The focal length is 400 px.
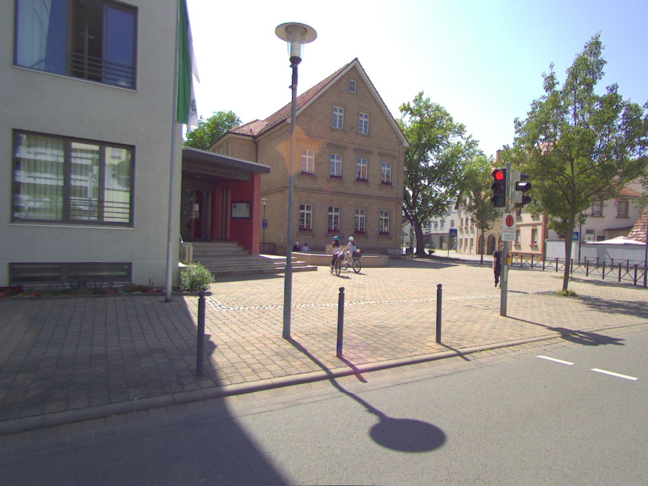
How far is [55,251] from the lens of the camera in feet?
30.6

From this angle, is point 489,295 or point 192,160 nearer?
point 489,295

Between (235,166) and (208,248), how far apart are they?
11.4 ft

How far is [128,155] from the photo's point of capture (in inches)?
401

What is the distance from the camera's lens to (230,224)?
18498 mm

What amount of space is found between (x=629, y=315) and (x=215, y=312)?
30.1 ft

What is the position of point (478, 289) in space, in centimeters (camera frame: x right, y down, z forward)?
(507, 146, 1282)

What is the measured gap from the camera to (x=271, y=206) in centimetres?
3215

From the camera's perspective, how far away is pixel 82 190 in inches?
393

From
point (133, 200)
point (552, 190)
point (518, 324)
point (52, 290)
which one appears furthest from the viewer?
point (552, 190)

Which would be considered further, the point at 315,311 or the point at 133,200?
the point at 133,200

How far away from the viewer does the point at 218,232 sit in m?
19.5

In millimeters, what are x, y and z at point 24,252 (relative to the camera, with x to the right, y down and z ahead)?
(-6552, 209, 9052)

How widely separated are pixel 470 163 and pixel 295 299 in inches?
1534

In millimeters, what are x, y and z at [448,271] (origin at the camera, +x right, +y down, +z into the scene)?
(6058, 1353, 19106)

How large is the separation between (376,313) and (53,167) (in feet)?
26.9

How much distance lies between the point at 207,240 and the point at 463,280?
420 inches

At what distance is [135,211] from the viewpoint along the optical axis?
1011 cm

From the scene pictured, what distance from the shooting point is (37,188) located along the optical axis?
957 centimetres

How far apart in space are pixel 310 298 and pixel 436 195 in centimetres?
3387

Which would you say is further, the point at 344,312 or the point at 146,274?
the point at 146,274

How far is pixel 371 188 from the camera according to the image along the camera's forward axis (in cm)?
3377

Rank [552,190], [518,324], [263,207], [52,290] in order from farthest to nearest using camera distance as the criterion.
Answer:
[263,207] → [552,190] → [52,290] → [518,324]
